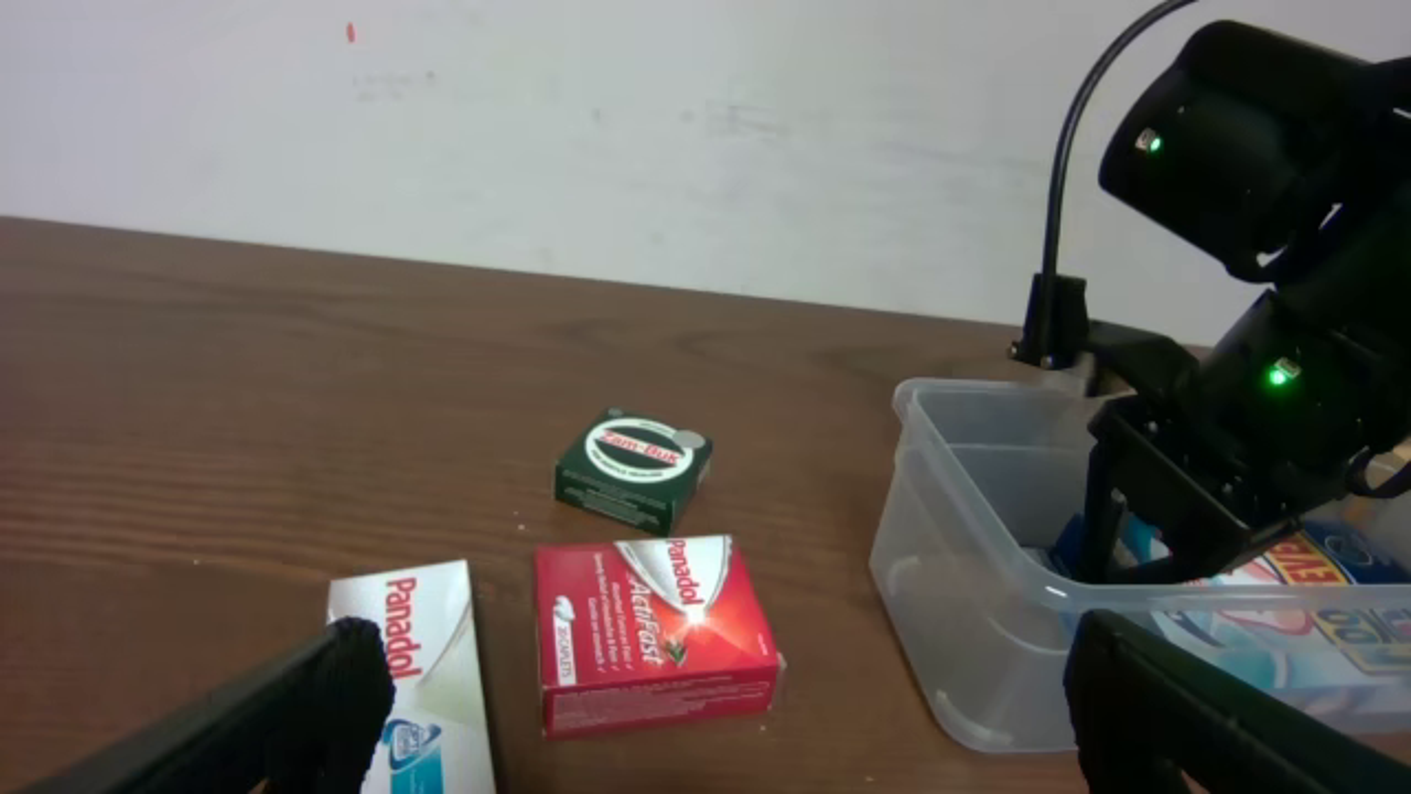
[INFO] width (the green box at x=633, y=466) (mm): 68
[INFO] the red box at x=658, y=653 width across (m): 0.09
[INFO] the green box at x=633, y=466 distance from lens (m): 0.36
